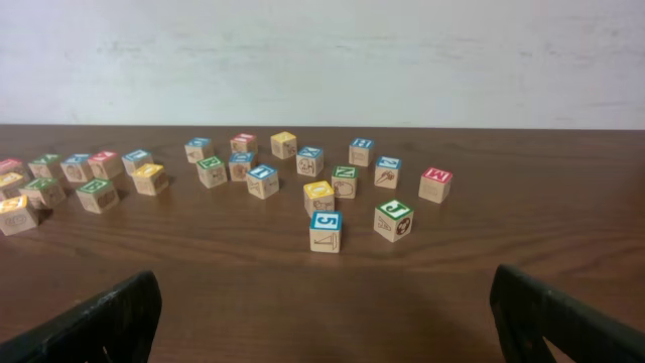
Prompt: is the block at <393, 215> more than 2 centimetres across
Response: Yep.

Prompt: Is the blue-lettered cube at <309, 161> more than 5 centimetres wide from edge to edge?
Response: Nope.

